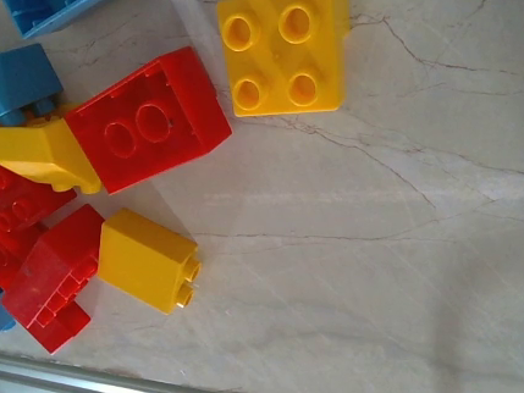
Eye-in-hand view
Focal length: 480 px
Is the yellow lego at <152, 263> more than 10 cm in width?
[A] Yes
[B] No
B
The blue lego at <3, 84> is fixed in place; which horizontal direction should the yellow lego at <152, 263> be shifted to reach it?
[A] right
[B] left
B
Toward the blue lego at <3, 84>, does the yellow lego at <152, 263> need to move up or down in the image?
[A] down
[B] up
B
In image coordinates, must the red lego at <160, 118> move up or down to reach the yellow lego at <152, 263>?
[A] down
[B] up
A
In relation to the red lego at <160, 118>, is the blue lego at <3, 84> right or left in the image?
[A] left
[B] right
A
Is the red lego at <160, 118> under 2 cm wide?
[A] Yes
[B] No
B
